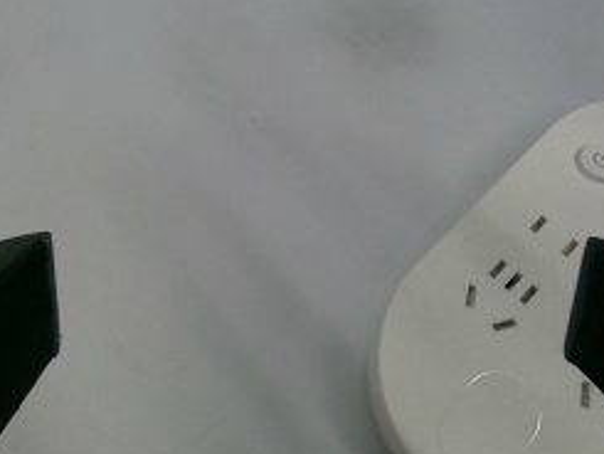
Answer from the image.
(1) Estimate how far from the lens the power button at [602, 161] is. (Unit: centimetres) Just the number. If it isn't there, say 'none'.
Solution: 20.7
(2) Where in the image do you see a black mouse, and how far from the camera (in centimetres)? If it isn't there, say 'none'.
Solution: none
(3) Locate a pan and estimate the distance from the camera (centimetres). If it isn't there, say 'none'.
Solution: none
